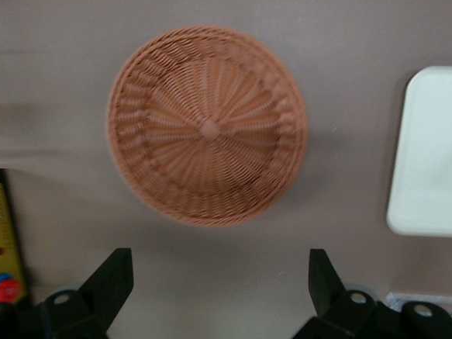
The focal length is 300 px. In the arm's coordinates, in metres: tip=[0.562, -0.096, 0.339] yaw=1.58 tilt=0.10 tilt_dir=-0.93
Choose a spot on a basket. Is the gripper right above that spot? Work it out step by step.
Basket: pixel (206, 125)
Where the gripper would land: (252, 144)
Error right in the image: about -0.073 m
Error up in the image: about 0.031 m
Image right, in the arm's axes = (cos(yaw), sin(yaw)) = (cos(1.58), sin(1.58)) = (-0.009, 1.000)
Image up, in the arm's axes = (-sin(yaw), cos(yaw)) = (-1.000, -0.009)
Move = error right * image right + error up * image up = -0.073 * (-0.009, 1.000) + 0.031 * (-1.000, -0.009) = (-0.030, -0.073) m
New position = tip + move = (0.562, -0.096) + (-0.030, -0.073) = (0.532, -0.169) m
Length of the move = sqrt((-0.030)^2 + (-0.073)^2) = 0.079 m
Lined up (within 0.02 m)? 0.079 >= 0.02, so no
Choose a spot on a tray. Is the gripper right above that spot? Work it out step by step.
Tray: pixel (437, 153)
Where the gripper would land: (252, 144)
Error right in the image: about 0.292 m
Error up in the image: about -0.016 m
Image right, in the arm's axes = (cos(yaw), sin(yaw)) = (cos(1.58), sin(1.58)) = (-0.009, 1.000)
Image up, in the arm's axes = (-sin(yaw), cos(yaw)) = (-1.000, -0.009)
Move = error right * image right + error up * image up = 0.292 * (-0.009, 1.000) + (-0.016) * (-1.000, -0.009) = (0.013, 0.292) m
New position = tip + move = (0.562, -0.096) + (0.013, 0.292) = (0.575, 0.196) m
Length of the move = sqrt(0.013^2 + 0.292^2) = 0.292 m
Lined up (within 0.02 m)? 0.292 >= 0.02, so no
